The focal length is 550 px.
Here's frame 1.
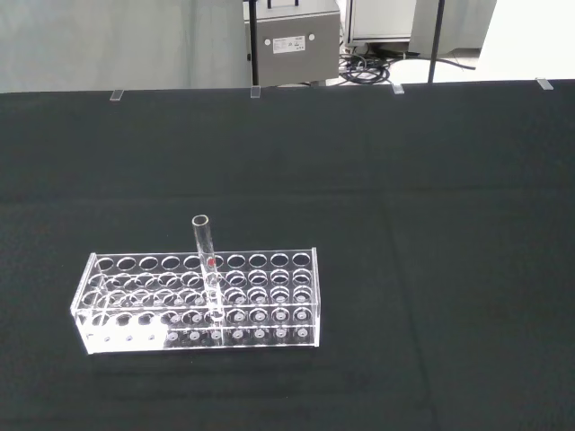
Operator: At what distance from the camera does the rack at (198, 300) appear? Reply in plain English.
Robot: Depth: 24.2 inches.
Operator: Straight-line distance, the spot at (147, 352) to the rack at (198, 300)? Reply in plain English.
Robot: The distance is about 3.0 inches.
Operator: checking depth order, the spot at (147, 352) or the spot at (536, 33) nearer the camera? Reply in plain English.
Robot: It's the spot at (147, 352).
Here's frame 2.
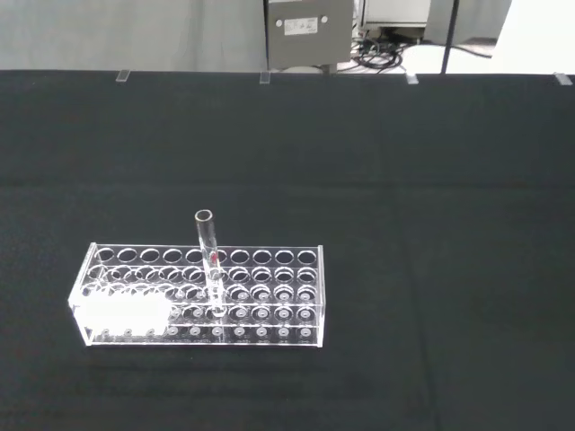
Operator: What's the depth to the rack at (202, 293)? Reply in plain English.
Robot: Roughly 23.1 inches from the viewpoint.
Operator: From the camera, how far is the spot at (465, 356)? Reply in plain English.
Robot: The camera is 23.0 inches from the spot at (465, 356).
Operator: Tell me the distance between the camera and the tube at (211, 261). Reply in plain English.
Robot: That's 21.8 inches.
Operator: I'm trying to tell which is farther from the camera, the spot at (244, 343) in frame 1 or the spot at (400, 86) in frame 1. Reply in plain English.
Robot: The spot at (400, 86) in frame 1 is more distant.
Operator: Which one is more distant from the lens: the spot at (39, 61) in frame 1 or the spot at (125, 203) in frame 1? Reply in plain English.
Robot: That would be the spot at (39, 61) in frame 1.
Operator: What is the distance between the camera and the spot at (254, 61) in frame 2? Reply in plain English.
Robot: It's about 68.6 inches away.
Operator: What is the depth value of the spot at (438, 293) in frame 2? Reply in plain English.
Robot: I'd say 25.4 inches.
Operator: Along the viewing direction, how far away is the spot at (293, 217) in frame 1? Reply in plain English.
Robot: The depth is 30.4 inches.
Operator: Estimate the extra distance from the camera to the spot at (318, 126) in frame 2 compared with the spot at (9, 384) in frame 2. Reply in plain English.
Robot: The spot at (318, 126) in frame 2 sits 14.0 inches further back.
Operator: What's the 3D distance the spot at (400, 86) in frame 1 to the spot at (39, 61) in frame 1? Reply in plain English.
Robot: It comes to 38.1 inches.
